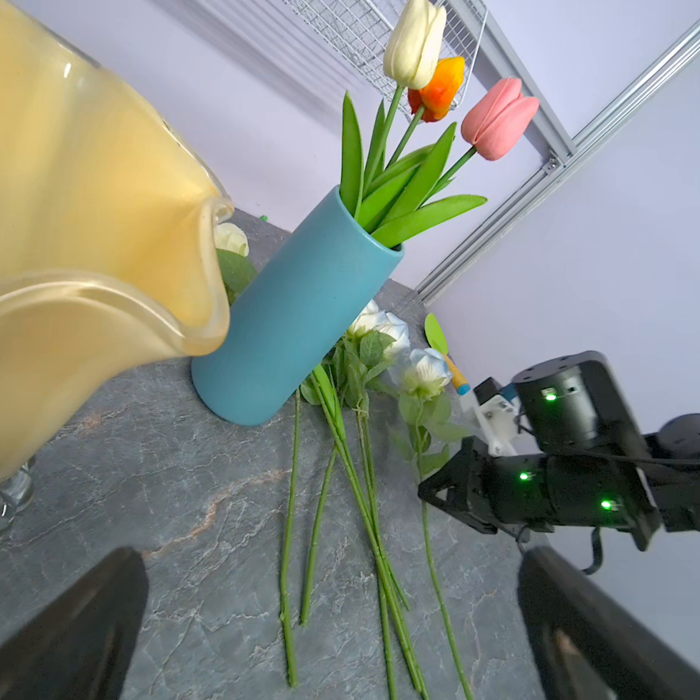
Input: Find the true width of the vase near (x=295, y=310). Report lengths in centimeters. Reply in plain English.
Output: The vase near (x=295, y=310) is approximately 8.3 centimeters in width.
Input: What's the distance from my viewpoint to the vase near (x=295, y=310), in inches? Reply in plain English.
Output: The vase near (x=295, y=310) lies at roughly 12.0 inches from the camera.
